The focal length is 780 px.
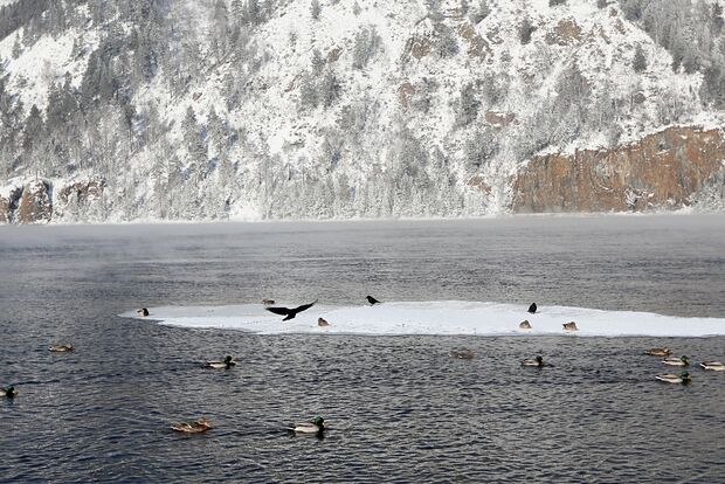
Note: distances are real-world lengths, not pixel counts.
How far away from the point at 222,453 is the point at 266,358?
52.4 ft

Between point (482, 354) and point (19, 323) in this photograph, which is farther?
point (19, 323)

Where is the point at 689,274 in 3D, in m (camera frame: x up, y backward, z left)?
(-3.23, -78.44, -32.79)

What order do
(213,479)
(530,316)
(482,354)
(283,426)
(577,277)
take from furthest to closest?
1. (577,277)
2. (530,316)
3. (482,354)
4. (283,426)
5. (213,479)

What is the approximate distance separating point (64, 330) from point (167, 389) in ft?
66.8

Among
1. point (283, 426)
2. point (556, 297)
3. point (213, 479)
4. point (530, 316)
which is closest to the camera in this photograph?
point (213, 479)

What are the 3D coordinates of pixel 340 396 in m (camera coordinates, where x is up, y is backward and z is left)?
(-6.96, -35.09, 0.97)

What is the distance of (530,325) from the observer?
169ft

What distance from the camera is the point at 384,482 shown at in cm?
2488

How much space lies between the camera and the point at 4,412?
33.7 metres

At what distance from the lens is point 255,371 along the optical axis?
40.7 meters

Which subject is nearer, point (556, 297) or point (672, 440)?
point (672, 440)

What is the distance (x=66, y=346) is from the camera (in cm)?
4597

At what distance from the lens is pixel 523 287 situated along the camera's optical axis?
7250 cm

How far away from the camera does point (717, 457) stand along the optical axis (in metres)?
26.8

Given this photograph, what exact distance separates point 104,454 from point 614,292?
164 feet

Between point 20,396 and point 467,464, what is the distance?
21437 millimetres

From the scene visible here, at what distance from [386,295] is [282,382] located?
105 feet

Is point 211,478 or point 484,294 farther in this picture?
point 484,294

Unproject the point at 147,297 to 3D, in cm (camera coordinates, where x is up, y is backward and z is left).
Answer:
(-510, -7175, 1969)

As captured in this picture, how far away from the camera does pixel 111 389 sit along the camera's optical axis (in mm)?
37219

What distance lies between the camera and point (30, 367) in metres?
41.8

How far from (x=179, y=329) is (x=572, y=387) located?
94.1 ft
